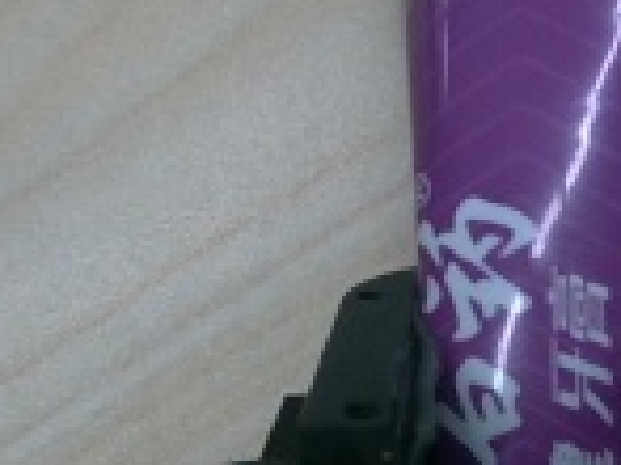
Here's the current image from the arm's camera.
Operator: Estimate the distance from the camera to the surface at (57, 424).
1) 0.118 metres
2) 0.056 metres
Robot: 1)
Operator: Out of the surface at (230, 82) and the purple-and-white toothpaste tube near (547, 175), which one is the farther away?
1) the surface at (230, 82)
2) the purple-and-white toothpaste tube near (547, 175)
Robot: 1)
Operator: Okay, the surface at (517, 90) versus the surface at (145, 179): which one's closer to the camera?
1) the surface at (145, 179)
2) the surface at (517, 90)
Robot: 2)
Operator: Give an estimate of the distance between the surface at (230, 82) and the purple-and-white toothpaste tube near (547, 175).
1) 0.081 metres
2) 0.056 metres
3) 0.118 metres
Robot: 2)
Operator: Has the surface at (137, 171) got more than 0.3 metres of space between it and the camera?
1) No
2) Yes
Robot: 1)
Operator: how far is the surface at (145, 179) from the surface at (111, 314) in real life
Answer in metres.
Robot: 0.017 metres
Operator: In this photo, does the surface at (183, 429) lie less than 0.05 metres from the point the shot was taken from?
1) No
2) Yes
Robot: 1)
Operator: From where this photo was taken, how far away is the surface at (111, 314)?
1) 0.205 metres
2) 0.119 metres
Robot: 2)
